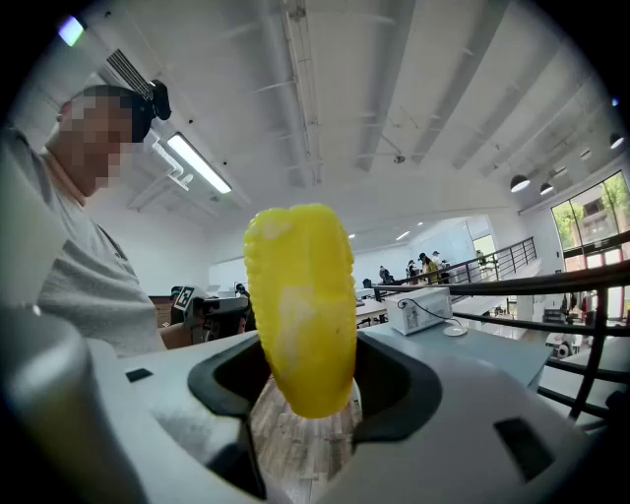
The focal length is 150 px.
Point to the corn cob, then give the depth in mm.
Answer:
[301,305], 64 mm

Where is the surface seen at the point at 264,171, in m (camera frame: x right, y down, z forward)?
(-0.975, -1.620, 2.509)

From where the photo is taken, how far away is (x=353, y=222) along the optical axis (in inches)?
116.22

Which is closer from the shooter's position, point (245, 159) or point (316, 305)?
point (316, 305)

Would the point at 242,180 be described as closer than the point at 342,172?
Yes

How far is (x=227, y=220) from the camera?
3.081 meters

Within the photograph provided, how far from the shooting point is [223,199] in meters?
2.690

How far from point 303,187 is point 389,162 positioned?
6.749ft

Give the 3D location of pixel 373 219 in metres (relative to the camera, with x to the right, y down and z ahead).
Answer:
(1.209, -0.804, 2.956)

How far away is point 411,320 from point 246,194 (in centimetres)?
344.3

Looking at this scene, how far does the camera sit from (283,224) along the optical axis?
65mm

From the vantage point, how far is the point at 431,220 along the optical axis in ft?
10.144

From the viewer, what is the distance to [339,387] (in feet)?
0.223

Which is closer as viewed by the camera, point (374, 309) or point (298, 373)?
point (298, 373)

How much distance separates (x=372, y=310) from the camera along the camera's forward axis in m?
2.002

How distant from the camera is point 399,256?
6.666 m

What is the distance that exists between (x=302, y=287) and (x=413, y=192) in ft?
13.444

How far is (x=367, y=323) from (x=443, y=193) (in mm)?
3909
